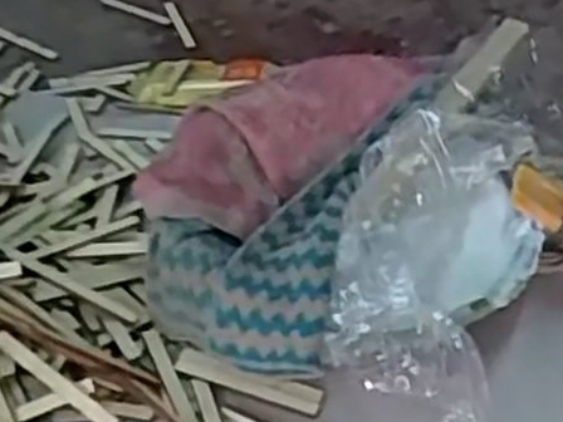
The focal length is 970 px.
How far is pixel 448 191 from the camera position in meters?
0.515

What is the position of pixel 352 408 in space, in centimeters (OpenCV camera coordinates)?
(3.6, 10.0, 48.6)

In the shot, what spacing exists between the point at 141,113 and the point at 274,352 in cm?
31.7

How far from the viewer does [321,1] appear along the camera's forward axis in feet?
2.815

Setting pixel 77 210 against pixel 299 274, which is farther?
pixel 77 210

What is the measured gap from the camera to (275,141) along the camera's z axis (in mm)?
533

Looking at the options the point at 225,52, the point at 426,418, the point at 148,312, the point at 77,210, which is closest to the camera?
the point at 426,418

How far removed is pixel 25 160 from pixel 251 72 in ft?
0.582

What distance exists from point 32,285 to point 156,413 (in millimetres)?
97

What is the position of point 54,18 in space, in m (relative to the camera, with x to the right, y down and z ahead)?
(-0.186, -0.159, 0.828)

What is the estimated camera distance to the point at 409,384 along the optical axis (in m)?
0.428

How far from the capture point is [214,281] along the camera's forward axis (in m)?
0.453

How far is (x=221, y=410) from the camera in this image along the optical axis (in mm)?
500

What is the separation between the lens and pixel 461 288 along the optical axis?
0.463 metres

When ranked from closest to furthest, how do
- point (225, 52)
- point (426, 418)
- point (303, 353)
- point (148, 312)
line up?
point (303, 353) → point (426, 418) → point (148, 312) → point (225, 52)

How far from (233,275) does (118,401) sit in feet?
0.341

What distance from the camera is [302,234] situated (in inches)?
18.65

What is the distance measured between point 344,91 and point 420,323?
0.569ft

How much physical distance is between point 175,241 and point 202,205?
28mm

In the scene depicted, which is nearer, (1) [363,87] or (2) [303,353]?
(2) [303,353]

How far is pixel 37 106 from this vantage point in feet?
2.388

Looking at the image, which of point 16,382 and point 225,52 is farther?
point 225,52

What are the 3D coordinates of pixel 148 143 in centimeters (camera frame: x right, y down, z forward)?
(-8.9, -4.5, 67.2)
